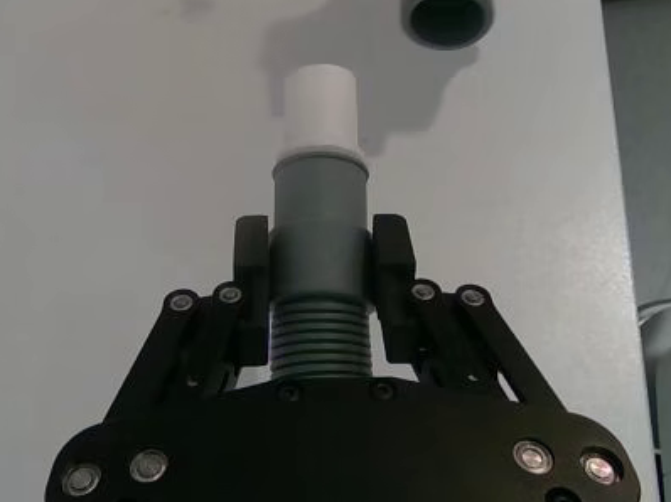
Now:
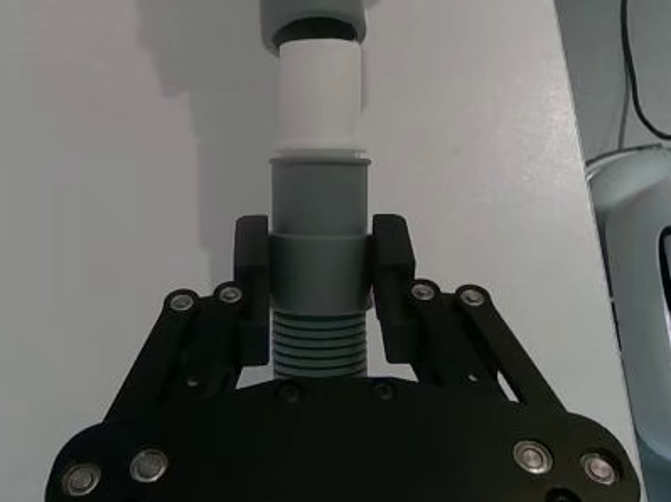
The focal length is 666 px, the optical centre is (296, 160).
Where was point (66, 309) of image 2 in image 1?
[139, 297]
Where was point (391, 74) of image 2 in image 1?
[459, 137]
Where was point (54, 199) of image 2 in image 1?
[145, 204]
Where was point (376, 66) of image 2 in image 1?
[447, 128]
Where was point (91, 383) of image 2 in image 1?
hidden
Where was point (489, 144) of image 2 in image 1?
[542, 207]
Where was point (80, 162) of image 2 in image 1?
[172, 176]
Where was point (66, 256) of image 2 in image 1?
[146, 253]
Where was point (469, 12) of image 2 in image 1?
[535, 93]
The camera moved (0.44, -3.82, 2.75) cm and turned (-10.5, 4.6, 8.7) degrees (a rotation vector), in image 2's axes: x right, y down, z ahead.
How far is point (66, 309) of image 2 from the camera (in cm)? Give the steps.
Match in image 1: (139, 297)
Lens distortion: small
Without the rotation = (139, 297) rotated by (10.5, -4.6, -8.7) degrees = (99, 201)
Disparity in y = 201 − 309 = -108 px
Pixels from centre = 201 − 160 = 41 px
Depth = (focal length × move down − pixels from centre × move ahead) ÷ disparity = (666 × (-3.82) − 41 × 2.75) ÷ (-108) = (-2544.12 − 112.75) ÷ (-108) = -2656.87 ÷ (-108) = 24.6 cm
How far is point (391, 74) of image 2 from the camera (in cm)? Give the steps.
Match in image 1: (459, 137)
Lens distortion: small
Without the rotation = (459, 137) rotated by (10.5, -4.6, -8.7) degrees = (392, -6)
Disparity in y = -6 − 74 = -80 px
Pixels from centre = -6 − 160 = -166 px
Depth = (focal length × move down − pixels from centre × move ahead) ÷ disparity = (666 × (-3.82) − (-166) × 2.75) ÷ (-80) = (-2544.12 − (-456.5)) ÷ (-80) = -2087.62 ÷ (-80) = 26.1 cm
